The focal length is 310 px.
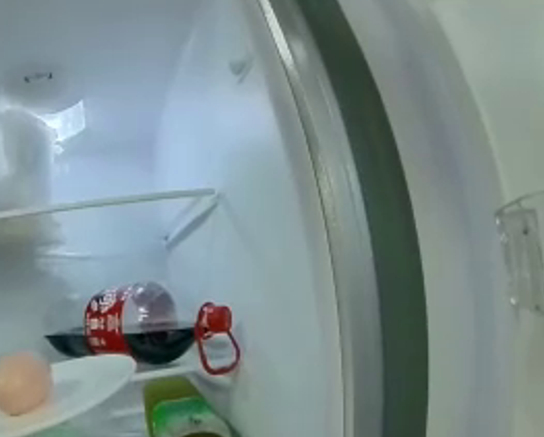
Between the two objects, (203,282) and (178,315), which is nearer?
(178,315)

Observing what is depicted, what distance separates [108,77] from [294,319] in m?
0.400

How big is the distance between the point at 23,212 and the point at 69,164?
0.329 m

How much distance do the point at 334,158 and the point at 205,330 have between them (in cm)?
20.4

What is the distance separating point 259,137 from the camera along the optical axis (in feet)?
0.974

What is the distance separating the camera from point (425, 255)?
0.176m

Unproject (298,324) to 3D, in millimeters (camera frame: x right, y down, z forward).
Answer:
(25, 85, 260)

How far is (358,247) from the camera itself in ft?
0.691

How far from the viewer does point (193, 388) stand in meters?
0.425

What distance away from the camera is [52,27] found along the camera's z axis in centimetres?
29.0

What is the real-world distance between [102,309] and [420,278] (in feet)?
1.057

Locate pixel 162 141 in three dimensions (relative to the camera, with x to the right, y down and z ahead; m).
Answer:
(-0.188, -0.146, 0.560)

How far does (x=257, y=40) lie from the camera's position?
11.04 inches

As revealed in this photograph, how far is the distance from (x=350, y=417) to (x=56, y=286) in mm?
532

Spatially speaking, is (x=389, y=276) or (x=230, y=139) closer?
(x=389, y=276)

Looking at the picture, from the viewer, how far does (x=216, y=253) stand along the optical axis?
393mm

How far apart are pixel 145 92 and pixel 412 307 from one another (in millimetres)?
460

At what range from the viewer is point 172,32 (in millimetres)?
375

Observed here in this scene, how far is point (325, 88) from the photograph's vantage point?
8.85 inches

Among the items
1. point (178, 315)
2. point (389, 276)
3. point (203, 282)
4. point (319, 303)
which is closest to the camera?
point (389, 276)

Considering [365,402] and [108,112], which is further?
[108,112]

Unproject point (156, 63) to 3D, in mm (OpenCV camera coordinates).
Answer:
(-142, -222, 416)

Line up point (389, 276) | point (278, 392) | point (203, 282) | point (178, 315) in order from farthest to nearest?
point (203, 282), point (178, 315), point (278, 392), point (389, 276)
